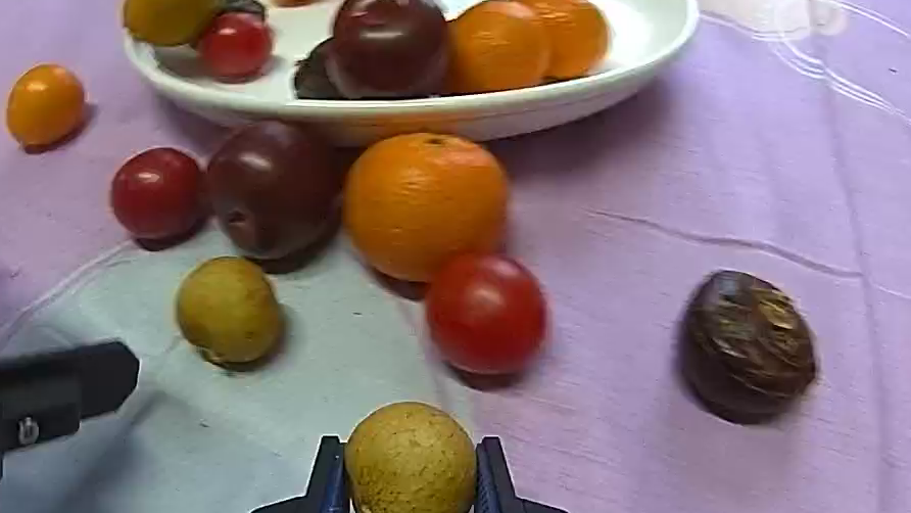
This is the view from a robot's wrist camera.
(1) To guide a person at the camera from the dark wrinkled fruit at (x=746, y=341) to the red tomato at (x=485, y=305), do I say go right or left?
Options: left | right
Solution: left
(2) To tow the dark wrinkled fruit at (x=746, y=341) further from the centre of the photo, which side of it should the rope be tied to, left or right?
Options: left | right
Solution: right
